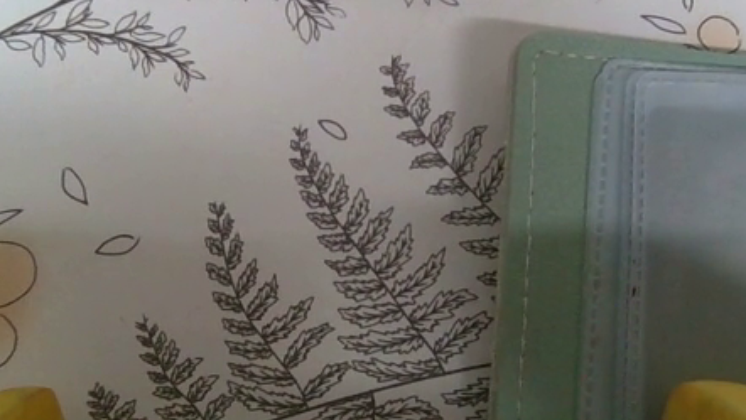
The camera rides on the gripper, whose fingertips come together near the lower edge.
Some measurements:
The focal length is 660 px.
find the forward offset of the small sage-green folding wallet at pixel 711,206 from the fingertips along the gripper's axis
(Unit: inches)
0.6 in

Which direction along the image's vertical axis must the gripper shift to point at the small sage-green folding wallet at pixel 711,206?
Up

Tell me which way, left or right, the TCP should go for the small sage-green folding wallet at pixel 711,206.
Right

